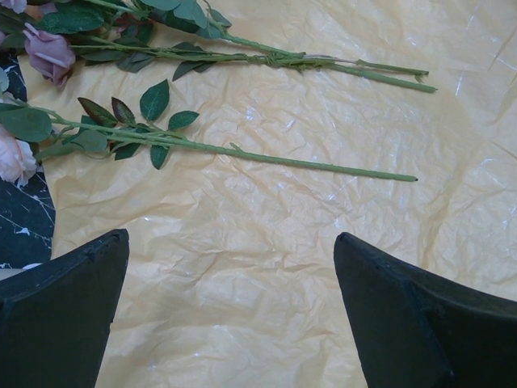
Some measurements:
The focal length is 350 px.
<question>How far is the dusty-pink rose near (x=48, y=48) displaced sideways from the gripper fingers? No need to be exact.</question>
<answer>Approximately 16 centimeters to the left.</answer>
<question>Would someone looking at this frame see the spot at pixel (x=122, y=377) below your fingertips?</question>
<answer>Yes.</answer>
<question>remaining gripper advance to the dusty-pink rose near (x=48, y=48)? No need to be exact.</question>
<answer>Looks like 20 centimeters.</answer>
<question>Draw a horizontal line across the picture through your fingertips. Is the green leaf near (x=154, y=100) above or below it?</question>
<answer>In the picture, the green leaf near (x=154, y=100) is above the fingertips.</answer>
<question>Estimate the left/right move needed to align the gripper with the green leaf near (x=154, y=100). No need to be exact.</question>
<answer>I'd say 8 centimeters to the left.</answer>
